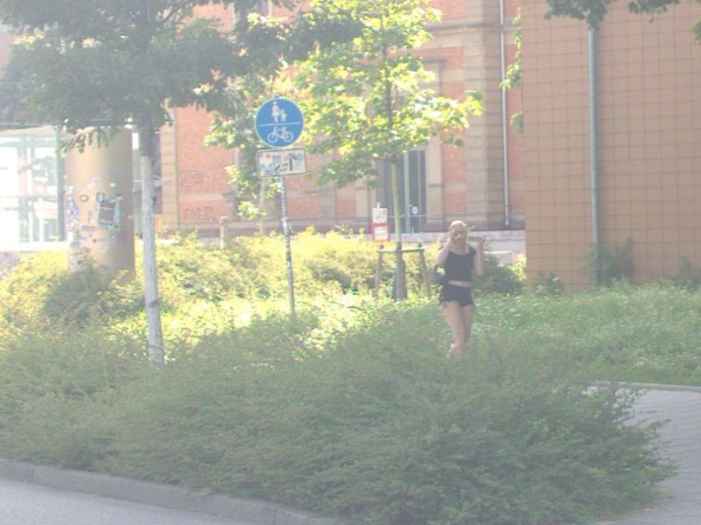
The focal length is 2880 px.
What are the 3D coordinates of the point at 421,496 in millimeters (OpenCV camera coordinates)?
(385, 1253, 15488)

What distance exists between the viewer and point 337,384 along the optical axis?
55.8 feet

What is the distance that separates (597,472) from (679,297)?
63.9ft

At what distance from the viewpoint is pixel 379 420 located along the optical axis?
16.9 meters

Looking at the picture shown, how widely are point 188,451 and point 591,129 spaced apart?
2576 centimetres

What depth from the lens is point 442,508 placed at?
50.8 ft

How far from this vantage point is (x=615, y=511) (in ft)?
52.3

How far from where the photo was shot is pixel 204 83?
19.5 meters

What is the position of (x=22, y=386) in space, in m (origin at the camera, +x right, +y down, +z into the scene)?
(-2.47, 0.93, 21.75)

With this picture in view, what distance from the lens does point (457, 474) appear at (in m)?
15.6

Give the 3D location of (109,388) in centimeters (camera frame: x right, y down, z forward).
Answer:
(-179, 93, 2144)

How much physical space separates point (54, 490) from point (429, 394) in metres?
4.15

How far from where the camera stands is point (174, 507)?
1816 cm

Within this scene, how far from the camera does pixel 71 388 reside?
21.4 meters

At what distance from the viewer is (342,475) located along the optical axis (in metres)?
16.3
